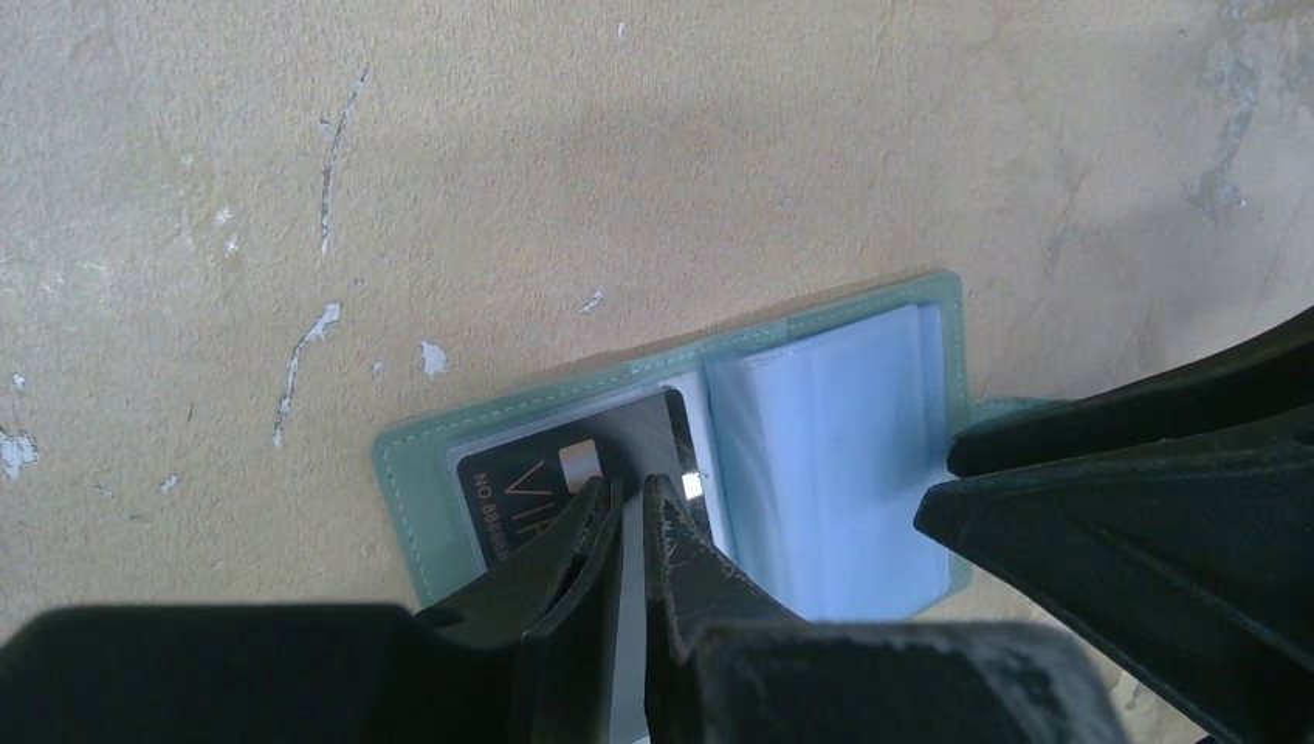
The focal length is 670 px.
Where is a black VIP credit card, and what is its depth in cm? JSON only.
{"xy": [626, 442], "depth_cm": 15.5}
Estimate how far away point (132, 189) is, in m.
0.115
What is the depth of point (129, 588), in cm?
12.5
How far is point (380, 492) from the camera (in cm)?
14.0
